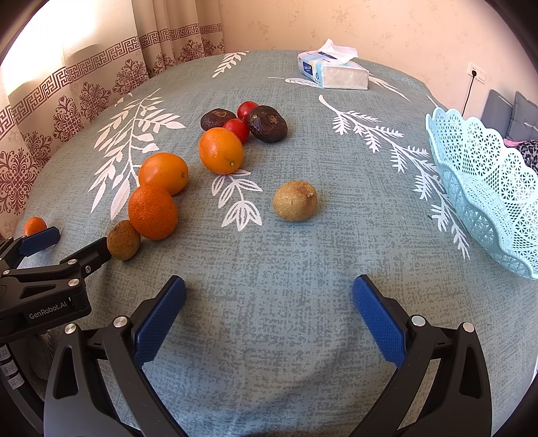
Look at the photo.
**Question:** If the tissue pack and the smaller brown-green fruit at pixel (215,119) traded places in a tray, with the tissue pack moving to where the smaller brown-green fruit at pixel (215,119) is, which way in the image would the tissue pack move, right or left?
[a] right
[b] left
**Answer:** b

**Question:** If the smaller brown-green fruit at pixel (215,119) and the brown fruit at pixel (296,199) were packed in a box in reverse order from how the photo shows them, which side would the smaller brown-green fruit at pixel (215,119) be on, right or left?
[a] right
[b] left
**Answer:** a

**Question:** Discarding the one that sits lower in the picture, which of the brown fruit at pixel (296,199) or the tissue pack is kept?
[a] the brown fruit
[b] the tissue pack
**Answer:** b

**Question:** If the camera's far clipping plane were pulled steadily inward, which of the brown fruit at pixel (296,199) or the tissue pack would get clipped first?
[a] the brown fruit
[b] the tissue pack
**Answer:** b

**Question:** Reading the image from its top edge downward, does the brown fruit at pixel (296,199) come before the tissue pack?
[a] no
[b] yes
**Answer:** a

